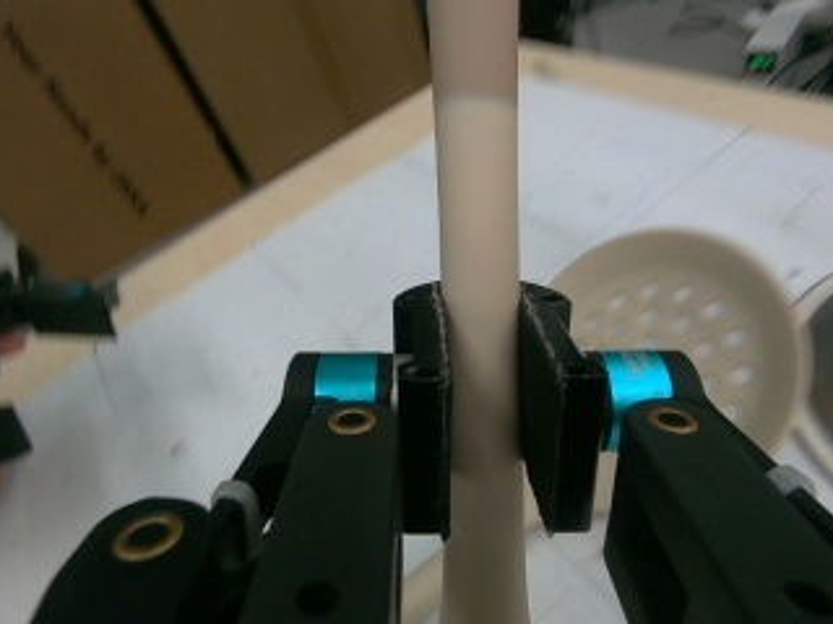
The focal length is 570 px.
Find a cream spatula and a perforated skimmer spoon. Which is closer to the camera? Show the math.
Cream spatula: at (475, 157), depth: about 8.6 cm
Perforated skimmer spoon: at (672, 305), depth: about 20.6 cm
Depths: 8.6 < 20.6
Closer to the camera: cream spatula
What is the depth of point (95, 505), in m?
0.273
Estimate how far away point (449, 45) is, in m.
0.088
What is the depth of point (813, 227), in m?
0.259
